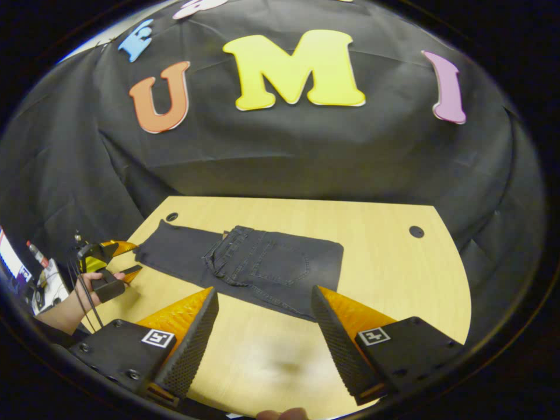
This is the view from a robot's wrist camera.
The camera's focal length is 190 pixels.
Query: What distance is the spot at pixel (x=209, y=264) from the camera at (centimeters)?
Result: 40.2 centimeters
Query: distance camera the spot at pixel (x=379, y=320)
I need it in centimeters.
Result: 8.3 centimeters
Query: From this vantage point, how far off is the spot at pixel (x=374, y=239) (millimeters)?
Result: 447 millimeters
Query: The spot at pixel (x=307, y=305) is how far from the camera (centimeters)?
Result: 31.3 centimeters
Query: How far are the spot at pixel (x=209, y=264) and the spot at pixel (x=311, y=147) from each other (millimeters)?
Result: 437 millimeters
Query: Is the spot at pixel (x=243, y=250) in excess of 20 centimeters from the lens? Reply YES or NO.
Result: YES
